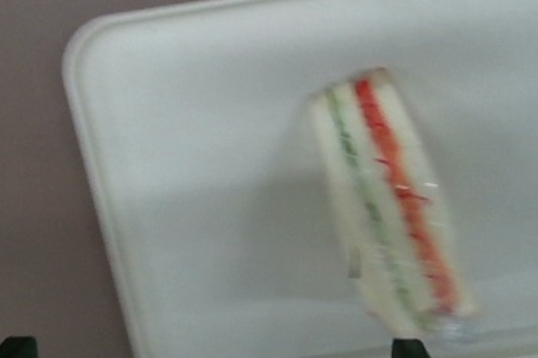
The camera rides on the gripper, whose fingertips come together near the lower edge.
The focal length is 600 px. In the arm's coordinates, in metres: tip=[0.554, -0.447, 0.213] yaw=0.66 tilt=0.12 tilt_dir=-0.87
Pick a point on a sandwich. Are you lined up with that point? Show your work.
Sandwich: at (391, 208)
Where the gripper would land: (240, 143)
Error right in the picture ≈ 0.080 m
Error up in the picture ≈ -0.019 m
Picture right, in the arm's axes = (cos(yaw), sin(yaw)) = (cos(0.66), sin(0.66)) = (0.790, 0.613)
Picture up, in the arm's axes = (-sin(yaw), cos(yaw)) = (-0.613, 0.790)
Move = error right × picture right + error up × picture up = 0.080 × (0.790, 0.613) + (-0.019) × (-0.613, 0.790) = (0.075, 0.034) m
New position = tip + move = (0.554, -0.447) + (0.075, 0.034) = (0.629, -0.413) m
Length of the move = √(0.075² + 0.034²) = 0.082 m
Lined up (within 0.02 m)? 0.082 ≥ 0.02, so no
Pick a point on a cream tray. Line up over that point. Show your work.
Cream tray: at (215, 129)
Where the gripper would land: (240, 143)
Error right in the picture ≈ -0.015 m
Error up in the picture ≈ 0.009 m
Picture right, in the arm's axes = (cos(yaw), sin(yaw)) = (cos(0.66), sin(0.66)) = (0.790, 0.613)
Picture up, in the arm's axes = (-sin(yaw), cos(yaw)) = (-0.613, 0.790)
Move = error right × picture right + error up × picture up = -0.015 × (0.790, 0.613) + 0.009 × (-0.613, 0.790) = (-0.017, -0.002) m
New position = tip + move = (0.554, -0.447) + (-0.017, -0.002) = (0.537, -0.449) m
Length of the move = √((-0.017)² + (-0.002)²) = 0.017 m
Already lined up (within 0.02 m)? 0.017 < 0.02, so yes
